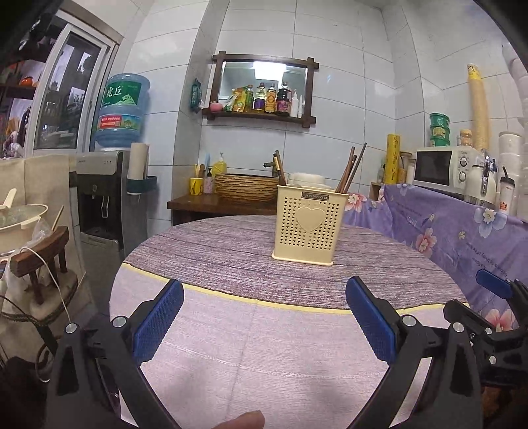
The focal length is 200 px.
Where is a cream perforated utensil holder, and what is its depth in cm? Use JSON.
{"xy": [309, 215], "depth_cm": 38.6}
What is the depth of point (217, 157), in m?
1.322
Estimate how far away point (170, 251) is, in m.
0.394
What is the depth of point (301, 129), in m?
1.280
